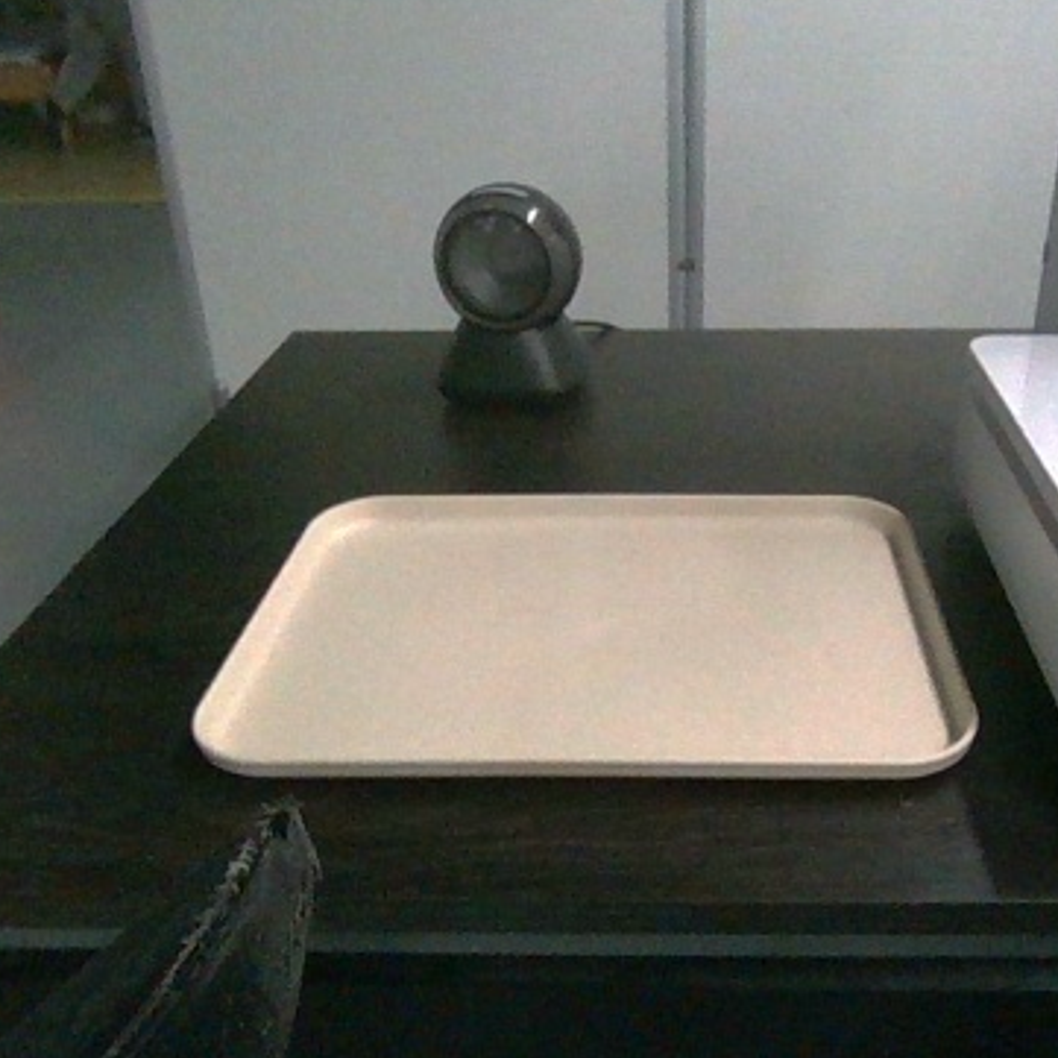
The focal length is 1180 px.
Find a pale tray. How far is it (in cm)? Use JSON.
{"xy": [432, 637], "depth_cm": 51.9}
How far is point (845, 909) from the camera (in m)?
0.38
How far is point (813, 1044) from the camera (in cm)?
40.0
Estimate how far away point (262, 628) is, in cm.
51.0
